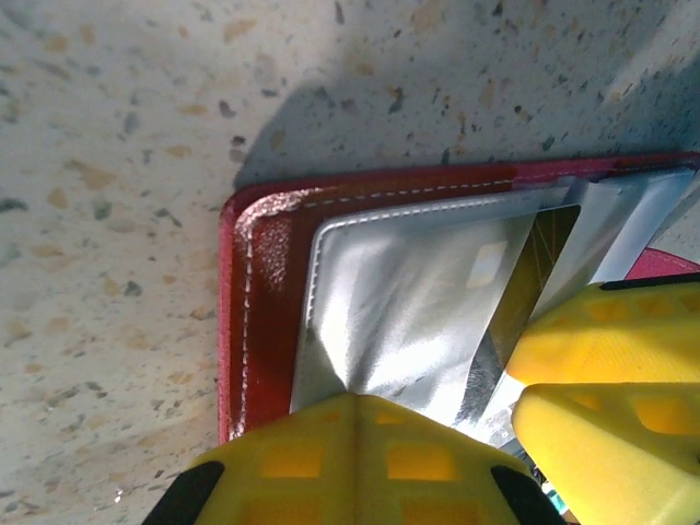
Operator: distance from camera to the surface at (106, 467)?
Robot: roughly 7.2 cm
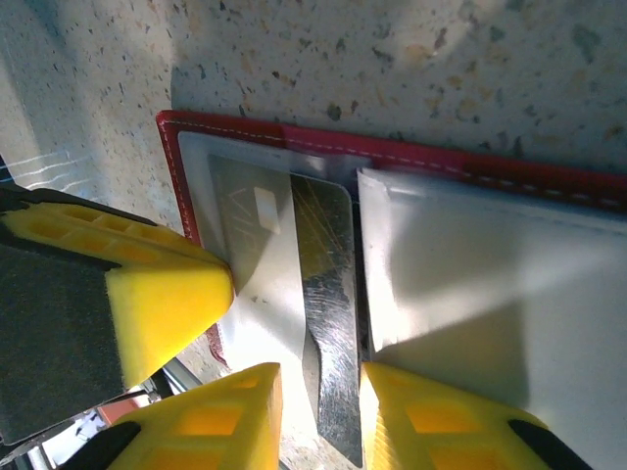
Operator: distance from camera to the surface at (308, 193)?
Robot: roughly 8.5 cm
